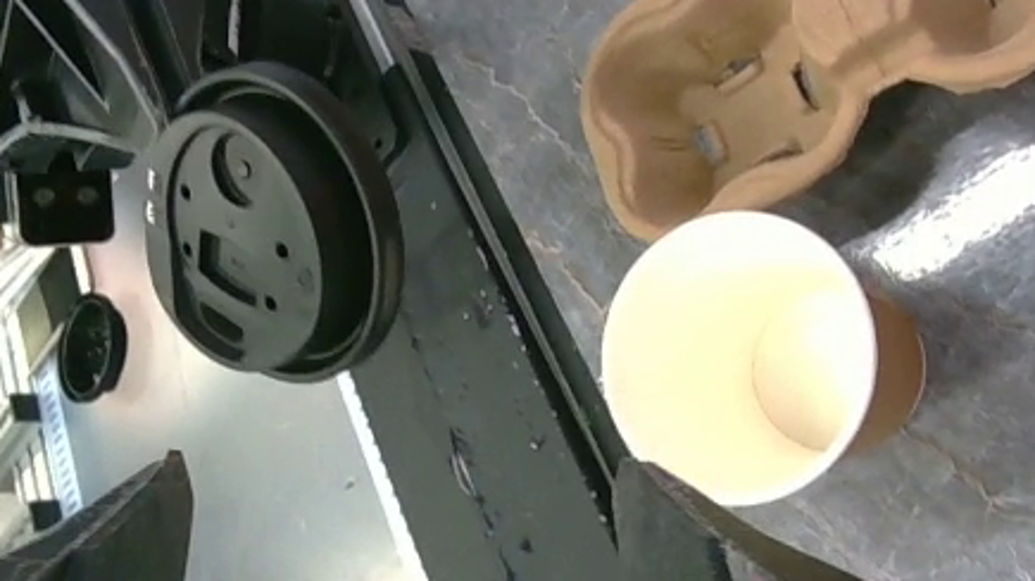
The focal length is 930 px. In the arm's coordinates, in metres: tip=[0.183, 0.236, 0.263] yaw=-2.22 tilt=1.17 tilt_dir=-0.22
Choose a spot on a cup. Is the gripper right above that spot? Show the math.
Cup: at (755, 363)
Spot straight below the gripper: (803, 477)
Offset right in the picture ≈ -0.053 m
Offset up in the picture ≈ 0.045 m
Picture right, in the arm's axes = (cos(yaw), sin(yaw)) = (cos(-2.22), sin(-2.22)) = (-0.605, -0.797)
Picture up, in the arm's axes = (-sin(yaw), cos(yaw)) = (0.797, -0.605)
Move = offset right · picture right + offset up · picture up = -0.053 · (-0.605, -0.797) + 0.045 · (0.797, -0.605) = (0.068, 0.015) m
New position = tip + move = (0.183, 0.236) + (0.068, 0.015) = (0.251, 0.251) m
Length of the move = √(0.068² + 0.015²) = 0.070 m
Lined up (within 0.02 m)? 0.070 ≥ 0.02, so no
